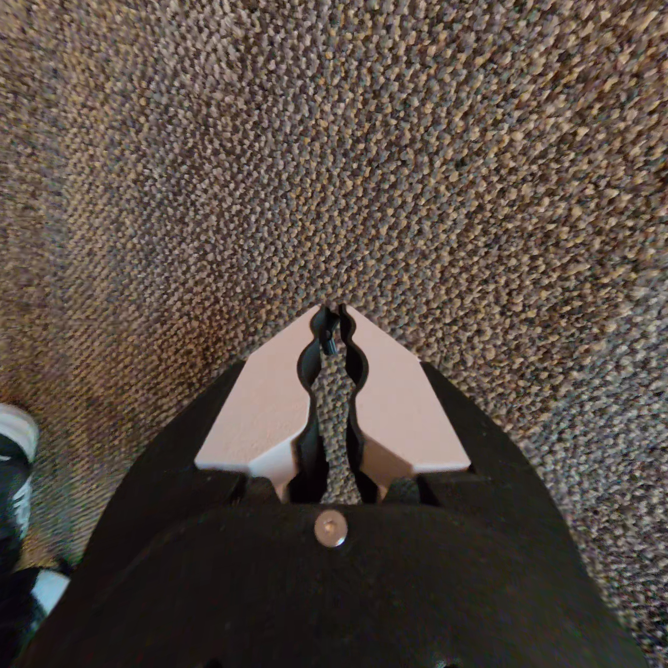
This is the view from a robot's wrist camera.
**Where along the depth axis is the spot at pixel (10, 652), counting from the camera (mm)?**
274 mm

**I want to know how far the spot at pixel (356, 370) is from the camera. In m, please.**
0.105 m

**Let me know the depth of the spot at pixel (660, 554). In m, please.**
0.167 m

